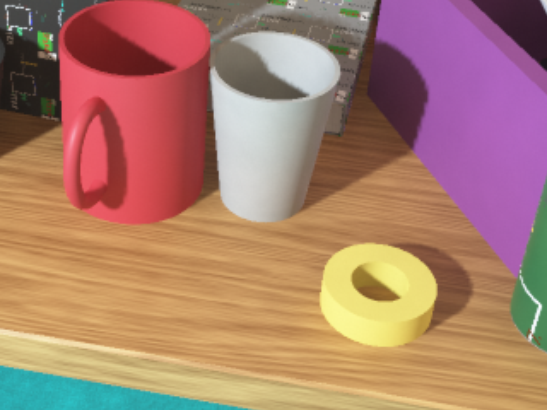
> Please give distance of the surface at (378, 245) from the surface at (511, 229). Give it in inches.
around 3.1 inches
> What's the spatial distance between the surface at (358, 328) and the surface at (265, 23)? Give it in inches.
around 11.7 inches
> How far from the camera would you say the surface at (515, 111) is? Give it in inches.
around 25.3 inches
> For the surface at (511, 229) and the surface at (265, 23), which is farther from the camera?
the surface at (265, 23)
